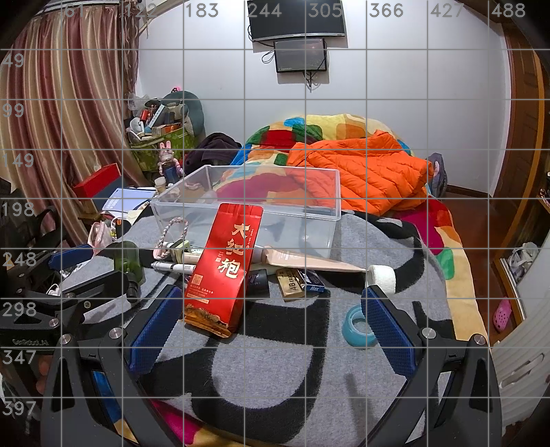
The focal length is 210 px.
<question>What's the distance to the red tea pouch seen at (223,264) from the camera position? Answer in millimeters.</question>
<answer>202 mm</answer>
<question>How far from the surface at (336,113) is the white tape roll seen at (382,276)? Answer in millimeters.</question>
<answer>1697 mm</answer>
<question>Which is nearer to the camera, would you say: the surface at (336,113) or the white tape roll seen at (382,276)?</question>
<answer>the white tape roll seen at (382,276)</answer>
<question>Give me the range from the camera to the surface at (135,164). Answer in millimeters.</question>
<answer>1656 mm</answer>
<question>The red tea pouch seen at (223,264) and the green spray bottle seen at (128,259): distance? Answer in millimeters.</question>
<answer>141 mm</answer>
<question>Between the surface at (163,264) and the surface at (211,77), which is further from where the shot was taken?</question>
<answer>the surface at (211,77)</answer>
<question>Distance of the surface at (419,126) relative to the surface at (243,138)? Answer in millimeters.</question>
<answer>1595 mm</answer>
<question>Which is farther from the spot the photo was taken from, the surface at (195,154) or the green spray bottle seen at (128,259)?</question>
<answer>the surface at (195,154)</answer>
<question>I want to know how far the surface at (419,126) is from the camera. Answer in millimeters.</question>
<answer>1307 mm</answer>
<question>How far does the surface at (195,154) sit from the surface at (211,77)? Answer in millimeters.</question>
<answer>1085 mm</answer>
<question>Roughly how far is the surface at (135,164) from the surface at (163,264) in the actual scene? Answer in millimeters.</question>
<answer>1919 mm</answer>
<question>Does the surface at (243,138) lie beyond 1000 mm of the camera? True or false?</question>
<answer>true</answer>
